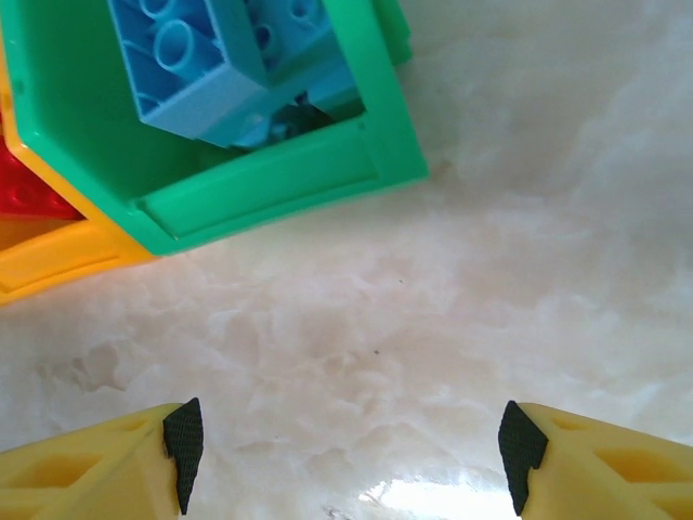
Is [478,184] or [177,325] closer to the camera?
[478,184]

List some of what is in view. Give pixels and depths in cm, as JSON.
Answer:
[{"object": "green container", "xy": [272, 179], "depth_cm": 14.8}]

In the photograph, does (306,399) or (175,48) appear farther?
(306,399)

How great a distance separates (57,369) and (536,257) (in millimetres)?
278

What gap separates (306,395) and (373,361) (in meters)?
0.037

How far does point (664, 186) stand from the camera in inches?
5.41

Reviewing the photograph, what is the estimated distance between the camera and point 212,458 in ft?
0.703

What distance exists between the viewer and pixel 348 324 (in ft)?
0.600

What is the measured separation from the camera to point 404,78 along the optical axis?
17.0 cm

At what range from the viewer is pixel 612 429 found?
0.075m

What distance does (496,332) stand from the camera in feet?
0.522

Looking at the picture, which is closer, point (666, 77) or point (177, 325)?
point (666, 77)

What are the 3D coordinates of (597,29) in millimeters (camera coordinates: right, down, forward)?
(85, -80, 144)

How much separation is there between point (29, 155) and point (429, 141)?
143 millimetres

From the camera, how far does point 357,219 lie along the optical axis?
0.590ft

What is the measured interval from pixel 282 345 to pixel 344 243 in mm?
56

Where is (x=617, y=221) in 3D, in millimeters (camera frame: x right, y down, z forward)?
(92, -15, 143)

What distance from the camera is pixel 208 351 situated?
213 mm
